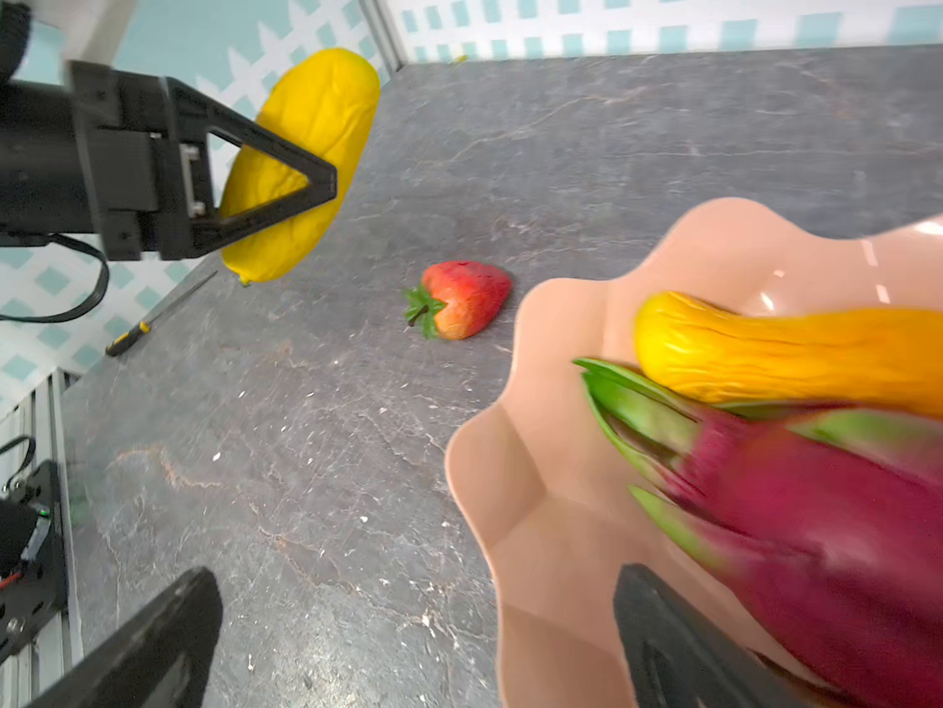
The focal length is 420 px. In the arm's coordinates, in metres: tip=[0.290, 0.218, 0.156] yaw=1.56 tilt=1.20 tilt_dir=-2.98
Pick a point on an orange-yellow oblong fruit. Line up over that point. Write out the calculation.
Orange-yellow oblong fruit: at (821, 362)
Where the gripper would land: (504, 648)
Error right in the picture ≈ 0.140 m
Error up in the picture ≈ 0.083 m
Picture right, in the arm's axes = (cos(yaw), sin(yaw)) = (cos(1.56), sin(1.56)) = (0.011, 1.000)
Picture up, in the arm's axes = (-sin(yaw), cos(yaw)) = (-1.000, 0.011)
Move = error right × picture right + error up × picture up = 0.140 × (0.011, 1.000) + 0.083 × (-1.000, 0.011) = (-0.081, 0.141) m
Target = tip + move = (0.290, 0.218) + (-0.081, 0.141) = (0.209, 0.359) m
Distance to move = √((-0.081)² + 0.141²) = 0.163 m
Already lined up (within 0.02 m)? 0.163 ≥ 0.02, so no
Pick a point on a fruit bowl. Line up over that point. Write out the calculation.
Fruit bowl: at (529, 518)
Where the gripper would land: (504, 648)
Error right in the picture ≈ 0.012 m
Error up in the picture ≈ 0.051 m
Picture right, in the arm's axes = (cos(yaw), sin(yaw)) = (cos(1.56), sin(1.56)) = (0.011, 1.000)
Picture up, in the arm's axes = (-sin(yaw), cos(yaw)) = (-1.000, 0.011)
Move = error right × picture right + error up × picture up = 0.012 × (0.011, 1.000) + 0.051 × (-1.000, 0.011) = (-0.051, 0.013) m
Target = tip + move = (0.290, 0.218) + (-0.051, 0.013) = (0.239, 0.231) m
Distance to move = √((-0.051)² + 0.013²) = 0.053 m
Already lined up (within 0.02 m)? 0.053 ≥ 0.02, so no
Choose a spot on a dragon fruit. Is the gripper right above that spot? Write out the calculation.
Dragon fruit: at (866, 551)
Where the gripper would land: (504, 648)
Error right in the picture ≈ 0.109 m
Error up in the picture ≈ 0.013 m
Picture right, in the arm's axes = (cos(yaw), sin(yaw)) = (cos(1.56), sin(1.56)) = (0.011, 1.000)
Picture up, in the arm's axes = (-sin(yaw), cos(yaw)) = (-1.000, 0.011)
Move = error right × picture right + error up × picture up = 0.109 × (0.011, 1.000) + 0.013 × (-1.000, 0.011) = (-0.012, 0.109) m
Target = tip + move = (0.290, 0.218) + (-0.012, 0.109) = (0.278, 0.327) m
Distance to move = √((-0.012)² + 0.109²) = 0.110 m
Lined up (within 0.02 m)? 0.110 ≥ 0.02, so no
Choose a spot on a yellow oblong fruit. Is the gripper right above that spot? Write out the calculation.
Yellow oblong fruit: at (322, 103)
Where the gripper would land: (504, 648)
Error right in the picture ≈ -0.036 m
Error up in the picture ≈ 0.213 m
Picture right, in the arm's axes = (cos(yaw), sin(yaw)) = (cos(1.56), sin(1.56)) = (0.011, 1.000)
Picture up, in the arm's axes = (-sin(yaw), cos(yaw)) = (-1.000, 0.011)
Move = error right × picture right + error up × picture up = -0.036 × (0.011, 1.000) + 0.213 × (-1.000, 0.011) = (-0.213, -0.034) m
Target = tip + move = (0.290, 0.218) + (-0.213, -0.034) = (0.077, 0.184) m
Distance to move = √((-0.213)² + (-0.034)²) = 0.216 m
Lined up (within 0.02 m)? 0.216 ≥ 0.02, so no
